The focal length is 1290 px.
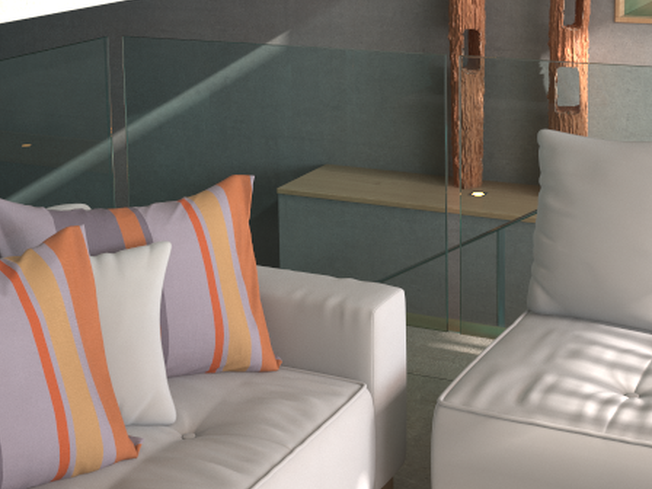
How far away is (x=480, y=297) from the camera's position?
177 inches

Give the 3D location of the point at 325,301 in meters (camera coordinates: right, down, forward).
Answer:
(0.00, 0.14, 3.21)

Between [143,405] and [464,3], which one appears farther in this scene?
[464,3]

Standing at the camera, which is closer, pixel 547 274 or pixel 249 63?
pixel 547 274

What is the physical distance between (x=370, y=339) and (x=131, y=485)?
2.39 ft

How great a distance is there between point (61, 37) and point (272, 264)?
130 inches

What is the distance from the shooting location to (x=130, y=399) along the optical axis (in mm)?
2937

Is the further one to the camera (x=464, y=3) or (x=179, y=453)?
(x=464, y=3)

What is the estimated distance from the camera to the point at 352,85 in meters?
4.49

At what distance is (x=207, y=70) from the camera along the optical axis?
4.75 meters

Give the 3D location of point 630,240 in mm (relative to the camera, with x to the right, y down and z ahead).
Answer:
(803, -12, 3425)

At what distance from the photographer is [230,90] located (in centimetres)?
472

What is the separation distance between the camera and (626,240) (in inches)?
135

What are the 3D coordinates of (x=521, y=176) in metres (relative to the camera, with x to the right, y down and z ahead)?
(0.65, -0.23, 4.30)

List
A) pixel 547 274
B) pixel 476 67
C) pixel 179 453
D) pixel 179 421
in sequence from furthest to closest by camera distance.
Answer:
pixel 476 67 > pixel 547 274 > pixel 179 421 > pixel 179 453

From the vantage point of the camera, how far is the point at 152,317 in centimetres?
299

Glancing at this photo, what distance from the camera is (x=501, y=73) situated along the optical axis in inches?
166

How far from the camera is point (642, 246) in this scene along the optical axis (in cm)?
342

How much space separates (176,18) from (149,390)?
4.50m

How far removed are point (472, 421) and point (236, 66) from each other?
206 cm

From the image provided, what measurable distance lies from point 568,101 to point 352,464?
5.23ft

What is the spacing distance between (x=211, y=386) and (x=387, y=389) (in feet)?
1.44

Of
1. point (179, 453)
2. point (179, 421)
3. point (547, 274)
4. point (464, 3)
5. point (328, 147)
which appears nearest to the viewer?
point (179, 453)
